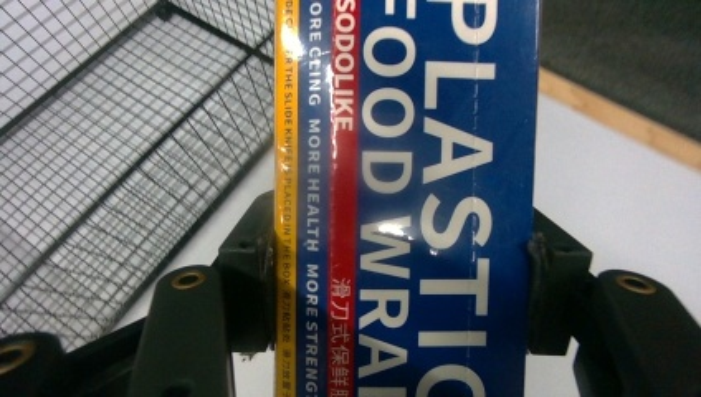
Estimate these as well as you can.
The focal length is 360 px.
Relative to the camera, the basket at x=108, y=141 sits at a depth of 0.312 metres.
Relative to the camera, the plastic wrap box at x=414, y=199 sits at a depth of 0.064 metres.
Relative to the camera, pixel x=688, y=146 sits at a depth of 0.340 metres.
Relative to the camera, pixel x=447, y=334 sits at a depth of 0.065 metres.
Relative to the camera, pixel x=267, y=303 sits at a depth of 0.065 metres.
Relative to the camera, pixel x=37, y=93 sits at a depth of 0.323 metres.
